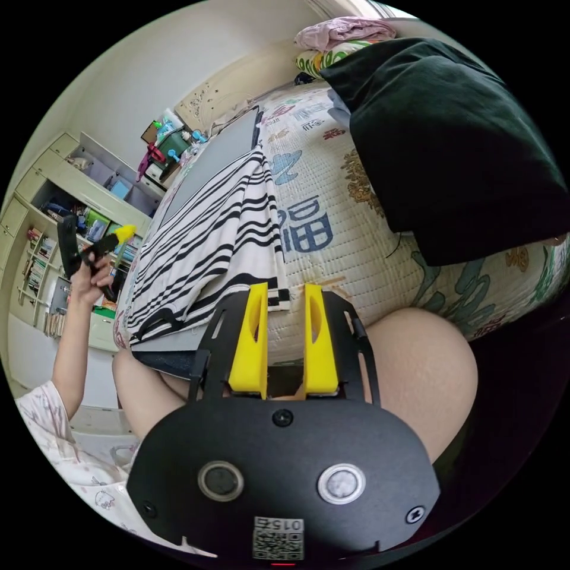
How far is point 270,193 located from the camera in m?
0.36

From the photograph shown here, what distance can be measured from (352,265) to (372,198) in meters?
0.14

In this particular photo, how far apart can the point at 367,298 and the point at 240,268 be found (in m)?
0.22

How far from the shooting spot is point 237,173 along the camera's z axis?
1.362 feet

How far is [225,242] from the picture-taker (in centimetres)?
31.5

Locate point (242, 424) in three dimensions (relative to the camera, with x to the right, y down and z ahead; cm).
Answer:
(-1.4, 4.3, 4.3)

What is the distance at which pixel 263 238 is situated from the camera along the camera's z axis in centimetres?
32.0

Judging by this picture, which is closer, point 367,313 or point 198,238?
point 367,313

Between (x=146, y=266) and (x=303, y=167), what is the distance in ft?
2.25

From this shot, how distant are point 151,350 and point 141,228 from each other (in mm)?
4125

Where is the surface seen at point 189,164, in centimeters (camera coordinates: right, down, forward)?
(-110.5, -144.5, 139.5)

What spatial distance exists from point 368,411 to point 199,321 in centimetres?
33.2

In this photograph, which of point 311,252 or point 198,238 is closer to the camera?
point 311,252

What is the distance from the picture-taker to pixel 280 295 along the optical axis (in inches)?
10.96

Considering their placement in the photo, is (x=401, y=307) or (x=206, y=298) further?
(x=206, y=298)

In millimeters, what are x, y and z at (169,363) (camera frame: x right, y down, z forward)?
(-305, 191, 351)

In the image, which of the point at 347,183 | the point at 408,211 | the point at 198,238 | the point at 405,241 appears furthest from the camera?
the point at 198,238

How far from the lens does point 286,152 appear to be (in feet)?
1.38

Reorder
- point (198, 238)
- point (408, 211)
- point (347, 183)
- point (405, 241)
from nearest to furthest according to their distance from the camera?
point (408, 211), point (405, 241), point (347, 183), point (198, 238)

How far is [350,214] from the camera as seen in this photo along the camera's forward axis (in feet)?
0.86

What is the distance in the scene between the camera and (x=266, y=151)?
48.2cm

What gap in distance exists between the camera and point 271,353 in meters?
0.30

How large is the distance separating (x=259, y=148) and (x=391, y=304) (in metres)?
0.56
